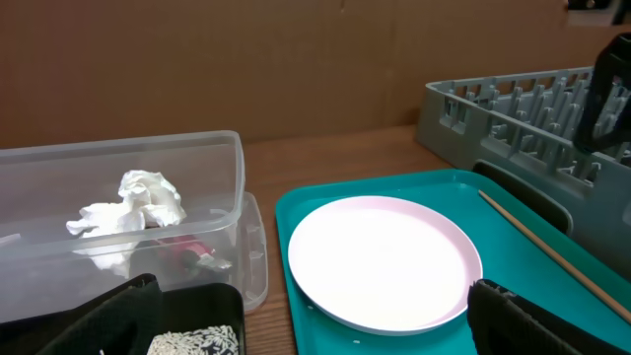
- Would shoving the teal tray near (x=518, y=266) leftward bring it closer to the middle of the picture?
- Yes.
- Would the teal tray near (x=518, y=266) be left of centre in a horizontally flipped copy of this image?
- Yes.
